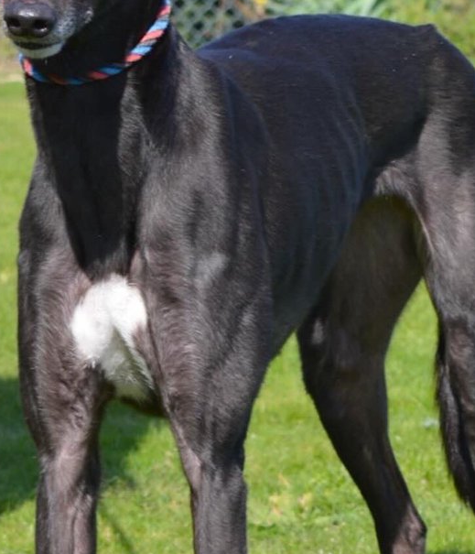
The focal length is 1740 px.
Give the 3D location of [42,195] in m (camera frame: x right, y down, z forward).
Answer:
(-0.38, -0.16, 3.42)

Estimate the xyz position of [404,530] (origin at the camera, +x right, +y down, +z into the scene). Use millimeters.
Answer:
(438, 667, 4564)

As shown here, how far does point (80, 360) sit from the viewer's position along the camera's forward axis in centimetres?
336

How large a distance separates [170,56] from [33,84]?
11.3 inches

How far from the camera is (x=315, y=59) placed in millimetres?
4151

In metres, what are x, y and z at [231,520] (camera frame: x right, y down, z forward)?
(-0.01, 0.47, 3.38)

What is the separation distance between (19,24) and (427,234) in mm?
1546

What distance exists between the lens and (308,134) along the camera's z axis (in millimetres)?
3893

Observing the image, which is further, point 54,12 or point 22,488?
point 22,488

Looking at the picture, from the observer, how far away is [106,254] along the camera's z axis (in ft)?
11.0

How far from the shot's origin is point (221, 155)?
344 centimetres

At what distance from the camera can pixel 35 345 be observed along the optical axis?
11.1 ft

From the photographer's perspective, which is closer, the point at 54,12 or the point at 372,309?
the point at 54,12

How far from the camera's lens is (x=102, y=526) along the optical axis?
17.8ft

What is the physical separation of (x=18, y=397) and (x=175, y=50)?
135 inches

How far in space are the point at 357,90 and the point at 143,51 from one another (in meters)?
0.98

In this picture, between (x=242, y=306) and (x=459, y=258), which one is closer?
(x=242, y=306)

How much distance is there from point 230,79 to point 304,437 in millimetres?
2706

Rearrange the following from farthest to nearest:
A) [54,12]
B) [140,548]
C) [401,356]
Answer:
[401,356] > [140,548] > [54,12]

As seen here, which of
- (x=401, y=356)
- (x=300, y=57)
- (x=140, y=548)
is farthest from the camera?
(x=401, y=356)

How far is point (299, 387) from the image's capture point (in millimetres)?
6810

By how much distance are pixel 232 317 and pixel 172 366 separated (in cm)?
15

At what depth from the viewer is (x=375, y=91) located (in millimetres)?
4191
